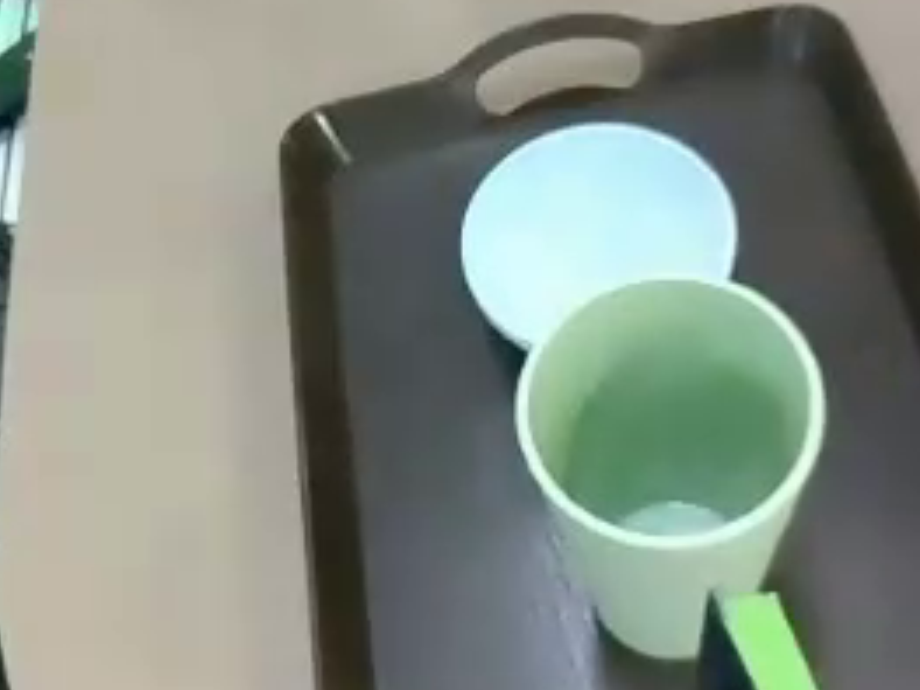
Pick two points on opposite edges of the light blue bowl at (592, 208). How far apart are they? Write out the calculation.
Physical size ≈ 11.6 cm
Opposite edges: (462, 267), (719, 177)
Size in pixels = √((719 − 462)² + (267 − 177)²) = 272 px
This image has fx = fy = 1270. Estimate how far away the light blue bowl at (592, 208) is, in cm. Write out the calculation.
Distance = focal length × physical size ÷ size in pixels = 1270 × 11.6 ÷ 272 = 54.2 cm
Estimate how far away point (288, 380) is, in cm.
60.1
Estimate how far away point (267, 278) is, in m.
0.637
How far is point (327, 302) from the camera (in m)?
0.598
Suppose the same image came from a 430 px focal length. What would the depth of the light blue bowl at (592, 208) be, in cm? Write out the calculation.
Distance = focal length × physical size ÷ size in pixels = 430 × 11.6 ÷ 272 = 18.3 cm
